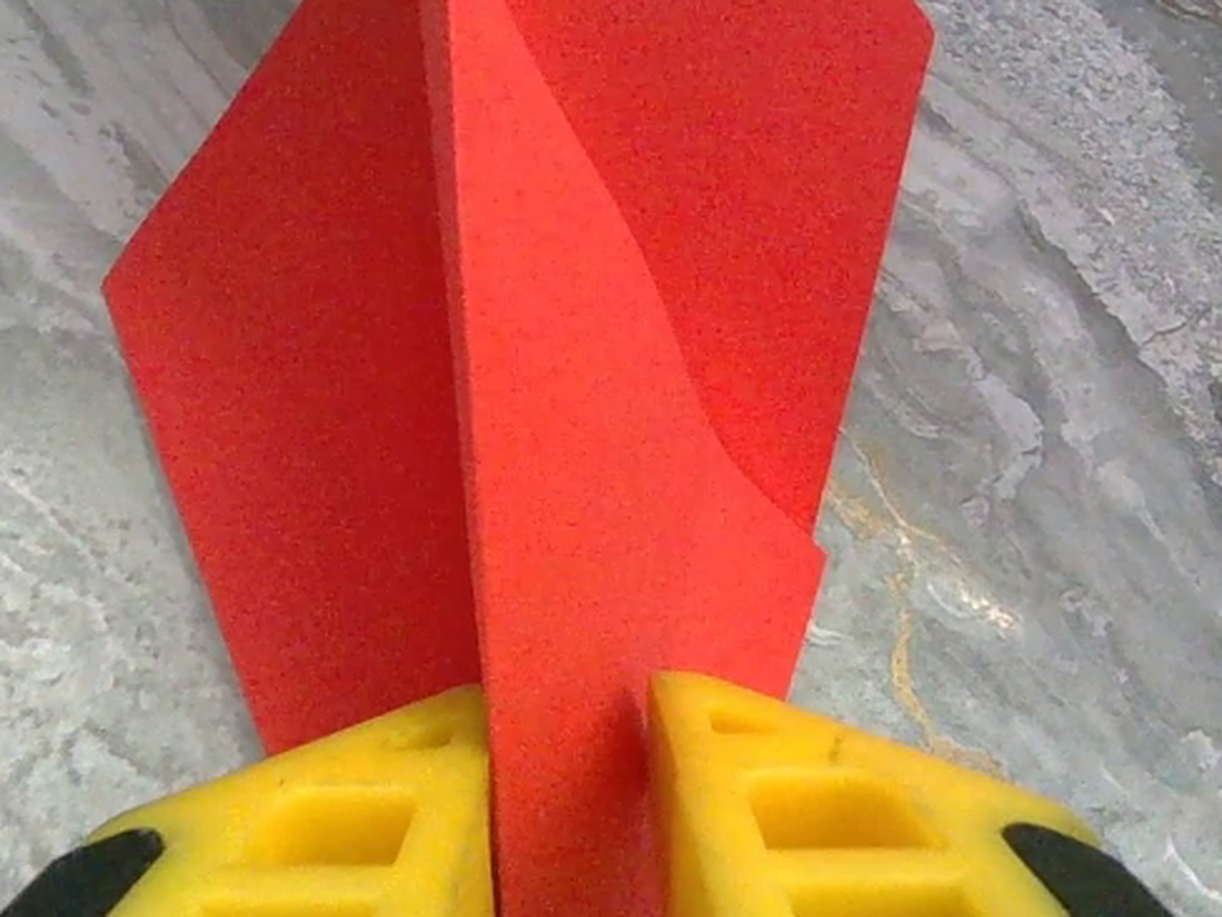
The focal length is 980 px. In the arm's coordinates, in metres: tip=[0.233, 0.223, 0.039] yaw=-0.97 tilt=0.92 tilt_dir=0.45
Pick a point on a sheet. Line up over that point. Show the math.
Sheet: pixel (622, 131)
Where the gripper would land: (585, 727)
Gap right in the image: about 0.011 m
Gap up in the image: about 0.086 m
Image right, in the arm's axes = (cos(yaw), sin(yaw)) = (cos(-0.97), sin(-0.97)) = (0.565, -0.825)
Image up, in the arm's axes = (-sin(yaw), cos(yaw)) = (0.825, 0.565)
Move = gap right * image right + gap up * image up = 0.011 * (0.565, -0.825) + 0.086 * (0.825, 0.565) = (0.077, 0.040) m
Target = tip + move = (0.233, 0.223) + (0.077, 0.040) = (0.310, 0.263) m
Distance to move = sqrt(0.077^2 + 0.040^2) = 0.087 m
Already lined up (within 0.02 m)? 0.087 >= 0.02, so no
